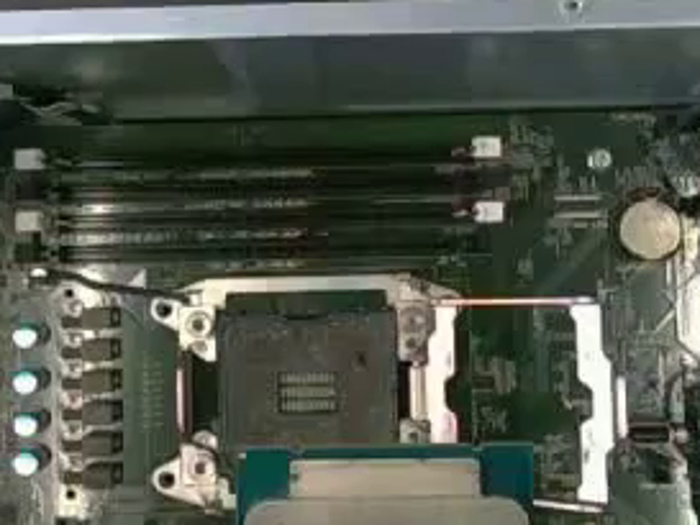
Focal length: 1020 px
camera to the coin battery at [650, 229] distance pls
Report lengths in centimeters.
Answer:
Roughly 33.5cm from the viewpoint.
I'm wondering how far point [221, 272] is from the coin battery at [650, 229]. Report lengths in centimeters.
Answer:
Estimated: 14.1cm.
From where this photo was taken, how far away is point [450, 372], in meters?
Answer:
I'd estimate 0.335m.
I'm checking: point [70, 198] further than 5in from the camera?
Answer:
yes
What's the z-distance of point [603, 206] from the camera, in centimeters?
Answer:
Roughly 34.0cm.
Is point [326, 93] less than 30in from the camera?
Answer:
yes
